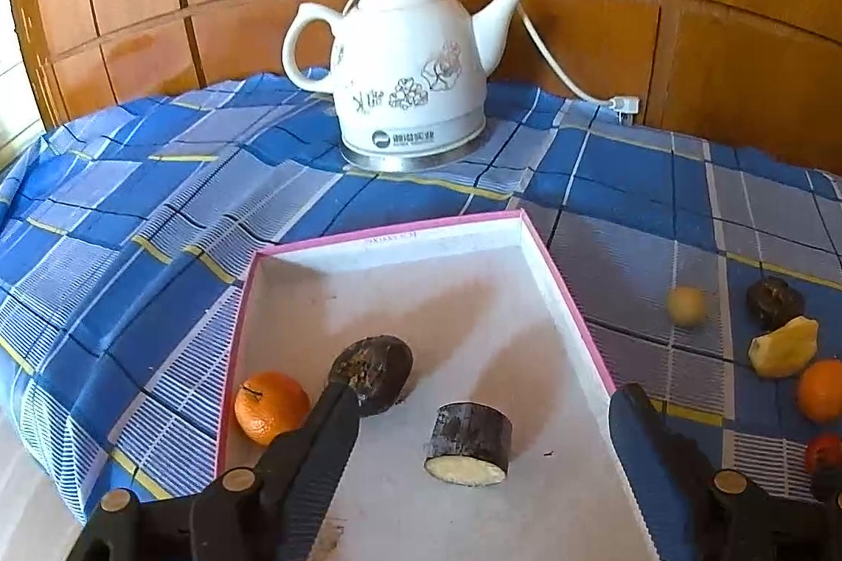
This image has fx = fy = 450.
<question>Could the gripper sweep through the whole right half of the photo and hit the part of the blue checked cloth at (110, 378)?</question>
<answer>no</answer>
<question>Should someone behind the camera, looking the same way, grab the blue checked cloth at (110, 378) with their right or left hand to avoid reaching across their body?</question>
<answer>left</answer>
